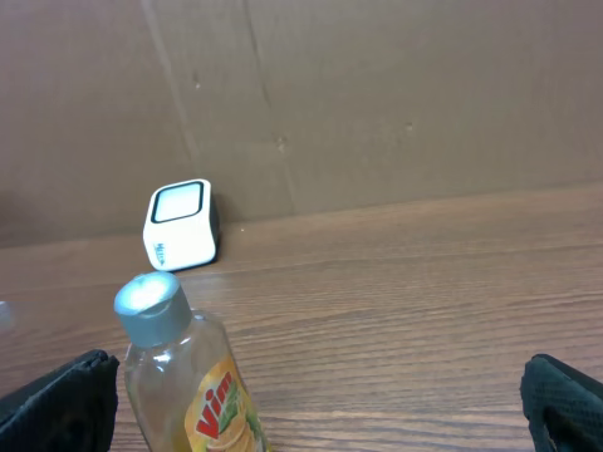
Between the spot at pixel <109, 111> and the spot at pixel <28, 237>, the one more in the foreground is the spot at pixel <109, 111>.
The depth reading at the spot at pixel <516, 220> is 49.8 centimetres.
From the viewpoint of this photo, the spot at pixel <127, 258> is 64.7 centimetres away.
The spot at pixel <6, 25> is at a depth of 61.9 centimetres.
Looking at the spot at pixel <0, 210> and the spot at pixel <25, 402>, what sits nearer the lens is the spot at pixel <25, 402>.
